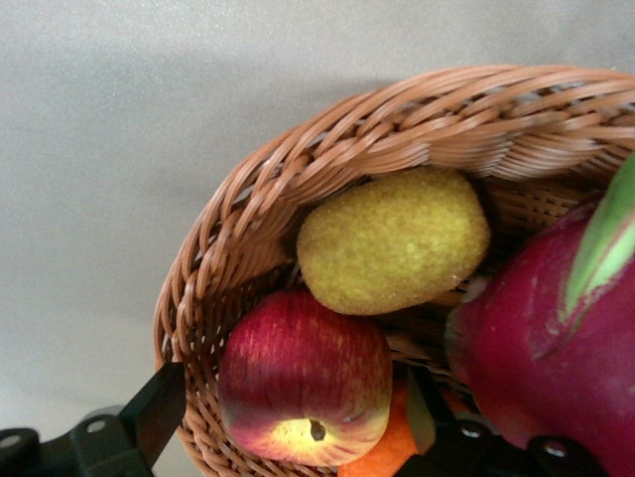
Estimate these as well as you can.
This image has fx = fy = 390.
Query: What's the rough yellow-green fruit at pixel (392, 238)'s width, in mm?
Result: About 44 mm.
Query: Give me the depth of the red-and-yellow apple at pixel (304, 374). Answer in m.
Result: It's 0.135 m away.
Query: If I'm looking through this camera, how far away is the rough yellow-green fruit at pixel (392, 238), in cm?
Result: About 11.8 cm from the camera.
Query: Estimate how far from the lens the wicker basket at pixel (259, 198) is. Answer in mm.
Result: I'd say 118 mm.
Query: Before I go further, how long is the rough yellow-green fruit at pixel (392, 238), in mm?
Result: About 63 mm.
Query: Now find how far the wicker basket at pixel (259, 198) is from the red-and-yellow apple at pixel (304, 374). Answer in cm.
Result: Just about 6.3 cm.
